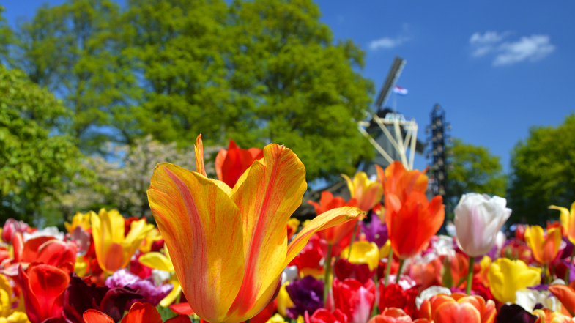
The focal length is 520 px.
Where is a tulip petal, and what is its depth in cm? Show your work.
Pixel: (200, 238)
Opposite edges: (173, 165), (226, 316)
Apparent span = √((226 - 173)² + (316 - 165)²) = 160 px
Physical span ≈ 7.4 cm
Distance from the camera = focal length × physical span / apparent span = 520 × 7.4 / 160 = 24.1 cm
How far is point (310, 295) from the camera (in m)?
0.521
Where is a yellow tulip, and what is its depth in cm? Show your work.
Pixel: (116, 239)
Opposite edges: (113, 272), (117, 210)
Apparent span = √((117 - 113)² + (272 - 210)²) = 62 px
Physical span ≈ 5.8 cm
Distance from the camera = focal length × physical span / apparent span = 520 × 5.8 / 62 = 48.6 cm
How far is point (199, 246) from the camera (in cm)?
24.3
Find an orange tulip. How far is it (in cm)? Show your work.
Pixel: (234, 231)
Opposite edges: (179, 283), (302, 165)
Apparent span = √((302 - 179)² + (283 - 165)²) = 170 px
Physical span ≈ 8.0 cm
Distance from the camera = focal length × physical span / apparent span = 520 × 8.0 / 170 = 24.5 cm
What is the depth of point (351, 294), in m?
0.433
